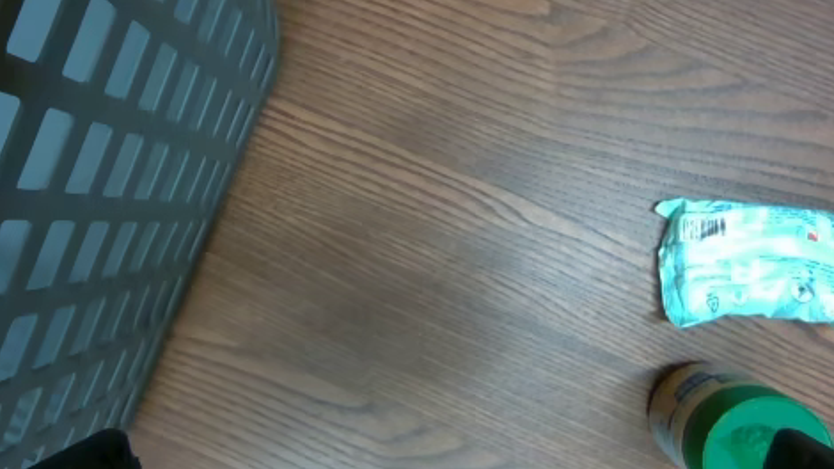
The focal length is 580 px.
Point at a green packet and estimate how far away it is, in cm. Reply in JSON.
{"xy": [756, 260], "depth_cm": 33.8}
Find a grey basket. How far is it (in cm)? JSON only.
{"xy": [86, 66], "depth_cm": 17.5}
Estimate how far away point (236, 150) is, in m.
0.348
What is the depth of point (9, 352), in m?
0.200
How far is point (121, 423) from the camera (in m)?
0.359
